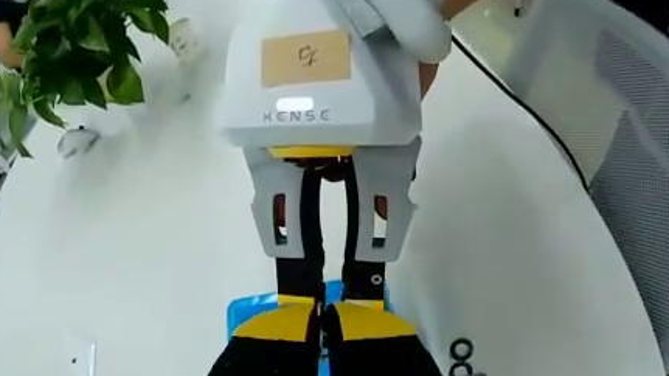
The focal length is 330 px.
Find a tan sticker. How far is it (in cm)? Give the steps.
Pixel: (317, 56)
Edges: (263, 62), (350, 53)
Size in pixels = √((350 - 263)² + (62 - 53)²) = 87 px
Real size ≈ 2.5 cm
Distance = focal length × real size / size in pixels = 330 × 2.5 / 87 = 9.5 cm
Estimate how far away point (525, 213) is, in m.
0.269
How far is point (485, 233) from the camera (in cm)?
27.1
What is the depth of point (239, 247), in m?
0.326
